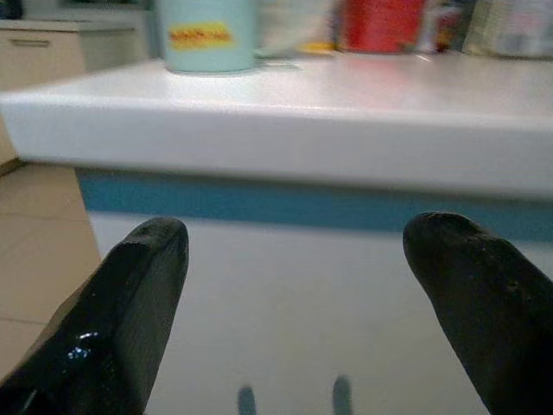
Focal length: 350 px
Measured from the camera, is the spot at pixel (110,207) farther than the mug at (207,35)? Write 1 for yes and 0 for no.
0
How far would I have to move to get from the spot at pixel (282,111) to the mug at (207,35) in a straight line (inches)?
Roughly 5.6 in in a straight line.
checking depth order, the spot at pixel (323,132) or the spot at pixel (527,283) nearer the camera?
The closer one is the spot at pixel (527,283).
What distance separates the spot at pixel (463,359) from the camera (inches)?
Roughly 3.1 in.
Could you estimate how far the spot at pixel (148,223) is from the camera (inches)?
Roughly 3.5 in from the viewpoint.
What distance separates the spot at pixel (463,359) from the spot at pixel (148,223) (inches)?
3.3 in
Give the 3D distance separating the spot at pixel (323,132) and the spot at pixel (459,178). Give it in inches.
Roughly 2.8 in.
